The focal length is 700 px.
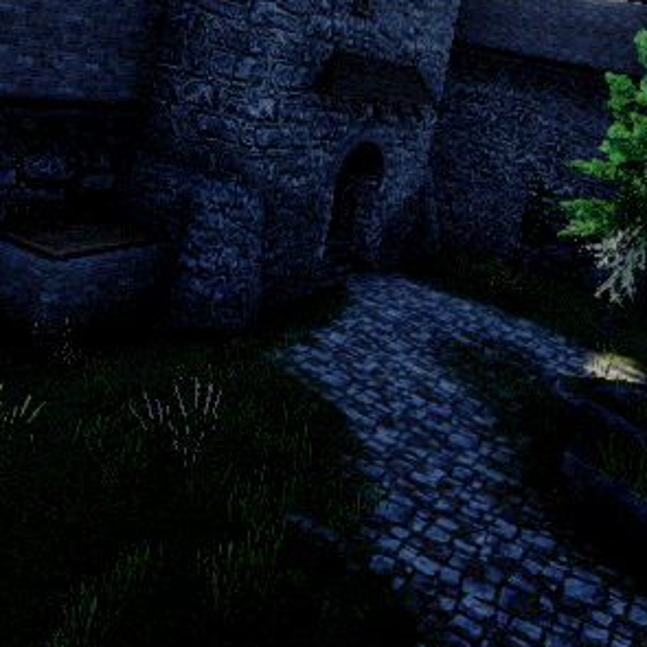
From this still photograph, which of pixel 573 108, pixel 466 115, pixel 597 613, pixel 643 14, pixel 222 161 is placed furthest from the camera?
pixel 466 115

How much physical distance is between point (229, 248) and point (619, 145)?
9.72 meters

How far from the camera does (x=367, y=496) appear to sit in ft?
34.2

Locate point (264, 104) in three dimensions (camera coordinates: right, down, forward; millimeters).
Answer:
(-1311, -4932, 15590)

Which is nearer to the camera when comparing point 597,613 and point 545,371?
point 597,613

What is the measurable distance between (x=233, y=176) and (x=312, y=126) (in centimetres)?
256

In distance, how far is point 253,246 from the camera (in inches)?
638

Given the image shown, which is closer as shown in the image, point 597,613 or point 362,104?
point 597,613

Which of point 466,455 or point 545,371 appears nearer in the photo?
point 466,455

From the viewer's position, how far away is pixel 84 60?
15.2 meters

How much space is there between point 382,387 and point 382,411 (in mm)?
966

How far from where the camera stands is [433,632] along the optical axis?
28.4 ft

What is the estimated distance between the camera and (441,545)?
10.0 metres

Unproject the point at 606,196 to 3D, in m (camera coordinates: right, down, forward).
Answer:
(10.66, -4.70, 24.79)

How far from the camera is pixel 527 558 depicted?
32.5 feet

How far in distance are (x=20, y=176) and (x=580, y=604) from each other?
1333 centimetres

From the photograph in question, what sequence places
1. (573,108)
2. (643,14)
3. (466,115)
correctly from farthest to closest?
(466,115) → (573,108) → (643,14)

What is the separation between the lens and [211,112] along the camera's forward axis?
1612 cm

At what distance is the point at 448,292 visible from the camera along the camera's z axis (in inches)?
828

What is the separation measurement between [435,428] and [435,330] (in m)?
5.11

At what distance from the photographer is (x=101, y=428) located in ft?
38.6

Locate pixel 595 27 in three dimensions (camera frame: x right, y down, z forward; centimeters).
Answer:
(985, -1072, 2298)

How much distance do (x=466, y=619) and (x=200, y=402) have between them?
18.9 ft
